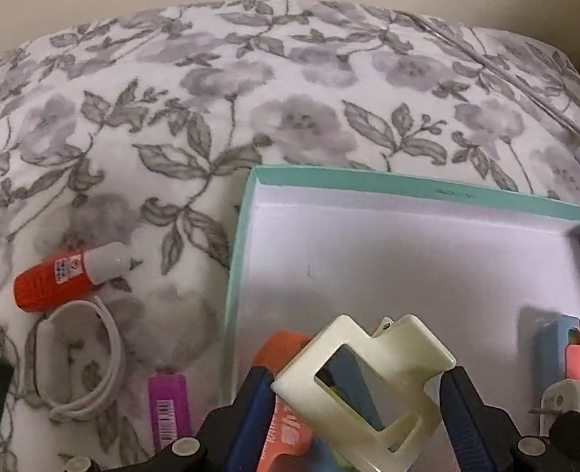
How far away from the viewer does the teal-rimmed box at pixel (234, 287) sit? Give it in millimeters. Around 164 millimeters.
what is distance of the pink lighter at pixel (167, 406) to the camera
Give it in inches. Around 6 inches.
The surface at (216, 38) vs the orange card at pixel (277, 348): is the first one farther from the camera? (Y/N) Y
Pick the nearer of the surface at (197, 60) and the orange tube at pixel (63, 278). It looks like the orange tube at pixel (63, 278) is nearer.
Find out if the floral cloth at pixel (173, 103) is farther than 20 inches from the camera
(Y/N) N
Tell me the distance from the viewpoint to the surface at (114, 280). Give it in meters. 0.19 meters or so.
